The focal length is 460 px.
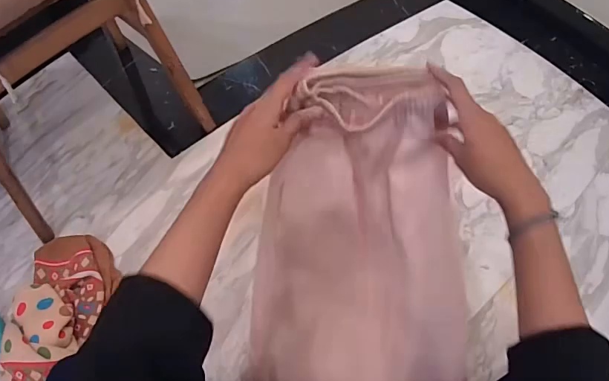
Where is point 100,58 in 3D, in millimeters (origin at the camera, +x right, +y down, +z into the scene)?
(-562, -391, 1164)

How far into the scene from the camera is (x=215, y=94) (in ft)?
3.389

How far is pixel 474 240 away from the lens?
757 mm

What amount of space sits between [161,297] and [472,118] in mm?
338

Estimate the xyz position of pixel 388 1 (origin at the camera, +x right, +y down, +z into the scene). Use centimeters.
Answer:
(24.1, -53.9, 120.1)

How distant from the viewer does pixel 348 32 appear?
109.8cm

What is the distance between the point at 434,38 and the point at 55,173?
3.136 feet

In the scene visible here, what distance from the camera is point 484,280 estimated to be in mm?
715

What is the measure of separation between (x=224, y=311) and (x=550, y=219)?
51.4cm

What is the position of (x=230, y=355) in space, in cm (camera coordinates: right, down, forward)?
(-11.4, 25.3, 66.6)

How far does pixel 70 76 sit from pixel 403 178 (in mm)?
983

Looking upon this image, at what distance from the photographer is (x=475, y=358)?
2.120 ft

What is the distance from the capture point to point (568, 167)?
0.840 m

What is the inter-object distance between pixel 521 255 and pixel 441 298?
169 millimetres

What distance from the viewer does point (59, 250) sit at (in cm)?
76.2

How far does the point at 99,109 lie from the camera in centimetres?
98.4

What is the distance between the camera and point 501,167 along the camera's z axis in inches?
15.80
